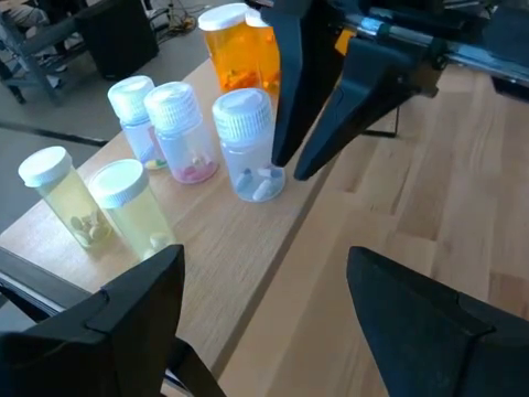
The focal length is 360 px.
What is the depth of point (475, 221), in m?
0.348
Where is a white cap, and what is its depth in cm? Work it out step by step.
Location: (47, 165)
Opposite edges: (22, 178), (68, 155)
Span in the image = sqrt((68 - 22)^2 + (178 - 155)^2) = 51 px
True span ≈ 2.6 cm
Depth = focal length * true span / span in the image = 360 * 2.6 / 51 = 18.4 cm
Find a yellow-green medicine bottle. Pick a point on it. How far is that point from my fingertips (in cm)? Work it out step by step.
Where the fingertips would meet: pixel (273, 264), depth ≈ 11.0 cm
Yellow-green medicine bottle: pixel (119, 185), depth ≈ 15.9 cm
Ahead = object depth - fingertip depth = 15.9 - 11.0 = 4.9 cm
Right of the fingertips ≈ -6.4 cm
Down from the fingertips ≈ -2.6 cm
Total distance = sqrt(ahead^2 + right^2 + down^2) = sqrt(4.9^2 + (-6.4)^2 + (-2.6)^2) = 8.5 cm
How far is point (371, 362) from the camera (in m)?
0.277
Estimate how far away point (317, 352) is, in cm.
29.2
